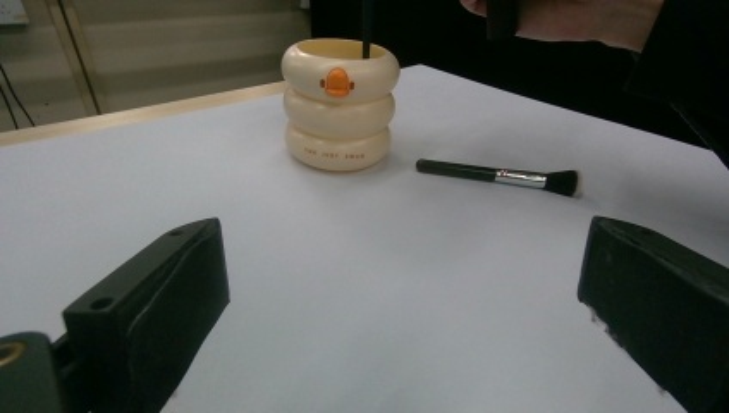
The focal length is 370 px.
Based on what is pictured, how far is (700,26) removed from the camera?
24.5cm

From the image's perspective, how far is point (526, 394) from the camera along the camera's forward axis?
0.593 ft

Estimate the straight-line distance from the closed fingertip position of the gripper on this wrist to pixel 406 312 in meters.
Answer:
0.12

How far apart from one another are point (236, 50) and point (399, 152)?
4.925 ft

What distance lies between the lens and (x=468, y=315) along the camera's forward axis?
0.22 m

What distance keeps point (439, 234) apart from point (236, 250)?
14.5 cm

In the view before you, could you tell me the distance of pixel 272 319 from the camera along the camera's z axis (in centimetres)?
20.7

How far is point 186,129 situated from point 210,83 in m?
1.37

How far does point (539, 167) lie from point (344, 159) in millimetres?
204

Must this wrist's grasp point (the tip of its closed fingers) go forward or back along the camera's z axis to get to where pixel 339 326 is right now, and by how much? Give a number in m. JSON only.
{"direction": "forward", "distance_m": 0.093}

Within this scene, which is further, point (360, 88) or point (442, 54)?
point (442, 54)

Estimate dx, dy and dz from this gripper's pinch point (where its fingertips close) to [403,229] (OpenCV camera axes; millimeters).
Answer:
(19, 9, 168)

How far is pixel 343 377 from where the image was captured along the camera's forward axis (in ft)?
0.59

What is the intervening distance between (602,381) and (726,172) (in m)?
0.37

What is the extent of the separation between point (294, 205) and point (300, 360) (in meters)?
0.14

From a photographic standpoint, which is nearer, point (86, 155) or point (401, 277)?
point (401, 277)

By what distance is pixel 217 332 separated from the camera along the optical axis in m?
0.20

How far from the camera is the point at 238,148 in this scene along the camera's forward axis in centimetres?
36.7

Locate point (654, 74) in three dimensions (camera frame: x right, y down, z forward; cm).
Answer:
(21.0, -9.6, 26.8)

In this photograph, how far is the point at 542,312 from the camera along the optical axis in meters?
0.22

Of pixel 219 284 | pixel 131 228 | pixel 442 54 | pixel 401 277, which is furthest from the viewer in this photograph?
pixel 442 54

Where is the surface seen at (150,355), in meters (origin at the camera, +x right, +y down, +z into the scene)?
(-0.037, 0.025, 0.063)

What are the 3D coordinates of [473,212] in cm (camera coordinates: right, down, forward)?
(9.0, 0.4, 30.7)

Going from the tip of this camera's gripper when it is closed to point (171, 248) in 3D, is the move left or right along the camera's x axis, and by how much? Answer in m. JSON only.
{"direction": "left", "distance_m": 0.048}

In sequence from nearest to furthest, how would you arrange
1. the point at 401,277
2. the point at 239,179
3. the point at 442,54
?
the point at 401,277, the point at 239,179, the point at 442,54

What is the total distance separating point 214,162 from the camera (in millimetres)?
343

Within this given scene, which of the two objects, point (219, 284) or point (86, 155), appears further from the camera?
point (86, 155)
